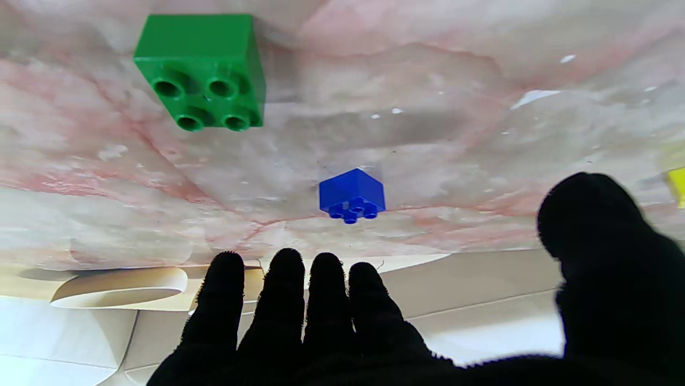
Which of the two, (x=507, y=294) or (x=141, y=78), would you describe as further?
(x=507, y=294)

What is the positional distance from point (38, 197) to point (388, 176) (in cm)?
25.1

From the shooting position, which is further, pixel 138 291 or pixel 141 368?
pixel 138 291

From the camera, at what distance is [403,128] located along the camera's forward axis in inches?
5.75

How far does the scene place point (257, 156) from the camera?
0.549 ft

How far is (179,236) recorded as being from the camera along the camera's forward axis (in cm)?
30.0

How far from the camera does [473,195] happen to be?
22.4 centimetres

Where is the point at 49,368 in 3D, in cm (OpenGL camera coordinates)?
(-36.2, -22.6, -36.5)

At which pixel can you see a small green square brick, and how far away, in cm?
(200,69), 8.6 cm

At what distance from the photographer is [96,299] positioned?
407 mm

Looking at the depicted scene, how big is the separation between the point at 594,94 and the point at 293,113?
13.4 cm

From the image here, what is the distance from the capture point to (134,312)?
40.6 centimetres

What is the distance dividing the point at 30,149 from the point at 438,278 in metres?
0.39

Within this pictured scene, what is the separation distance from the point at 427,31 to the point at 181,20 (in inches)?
3.11

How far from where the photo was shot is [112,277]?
16.99 inches

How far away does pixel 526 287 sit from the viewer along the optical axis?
35.6 cm

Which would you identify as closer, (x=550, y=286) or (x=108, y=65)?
(x=108, y=65)

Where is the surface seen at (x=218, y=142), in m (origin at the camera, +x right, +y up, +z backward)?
(-0.060, 0.026, -0.153)
